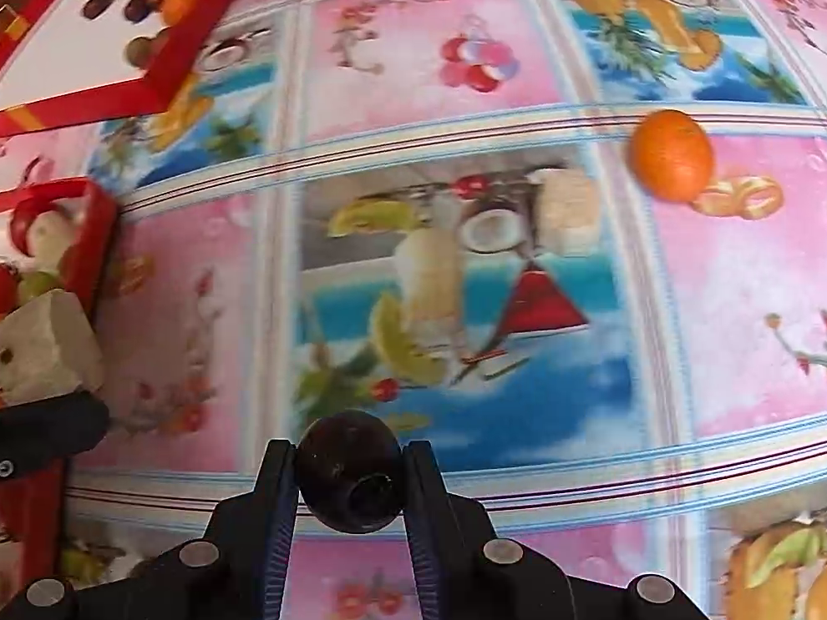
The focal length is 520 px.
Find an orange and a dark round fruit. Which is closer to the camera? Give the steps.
Orange: pixel (672, 162), depth ≈ 15.4 cm
Dark round fruit: pixel (347, 459), depth ≈ 11.1 cm
Compare the depths: 11.1 < 15.4
Answer: dark round fruit
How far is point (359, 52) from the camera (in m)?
0.25
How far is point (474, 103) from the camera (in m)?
0.22
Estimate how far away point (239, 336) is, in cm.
20.7
